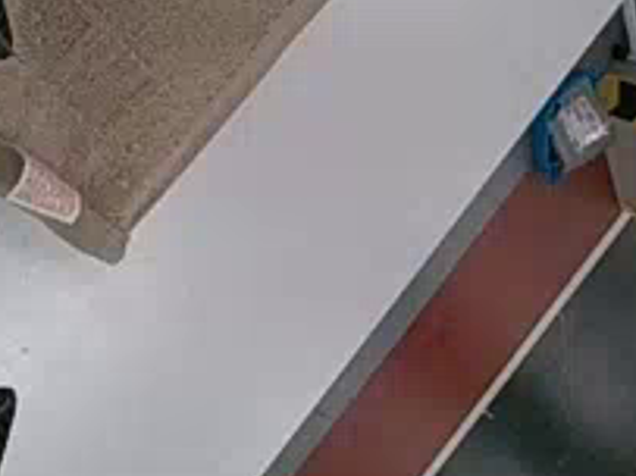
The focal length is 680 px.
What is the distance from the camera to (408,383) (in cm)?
233.0

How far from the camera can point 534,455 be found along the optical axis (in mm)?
3534

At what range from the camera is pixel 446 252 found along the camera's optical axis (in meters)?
2.11

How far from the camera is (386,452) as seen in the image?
8.011 feet

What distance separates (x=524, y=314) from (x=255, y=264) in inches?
98.77

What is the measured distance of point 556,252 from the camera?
2.65 metres

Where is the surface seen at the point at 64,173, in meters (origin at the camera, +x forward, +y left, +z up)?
(0.255, 0.097, 0.025)

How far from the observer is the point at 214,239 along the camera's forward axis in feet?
1.10

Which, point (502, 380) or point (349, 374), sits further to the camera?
point (502, 380)

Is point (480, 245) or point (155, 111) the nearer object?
point (155, 111)

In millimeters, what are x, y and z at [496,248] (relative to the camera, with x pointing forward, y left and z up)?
(2320, -594, -35)

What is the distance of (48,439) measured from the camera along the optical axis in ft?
1.07

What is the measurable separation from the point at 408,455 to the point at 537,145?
4.049 feet

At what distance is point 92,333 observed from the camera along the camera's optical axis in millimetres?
313

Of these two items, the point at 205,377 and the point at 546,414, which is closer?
the point at 205,377

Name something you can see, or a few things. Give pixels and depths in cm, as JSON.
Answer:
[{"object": "small pale label", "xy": [45, 186], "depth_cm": 22.9}]

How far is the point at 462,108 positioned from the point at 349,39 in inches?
4.40

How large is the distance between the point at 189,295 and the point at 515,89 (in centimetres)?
25.0
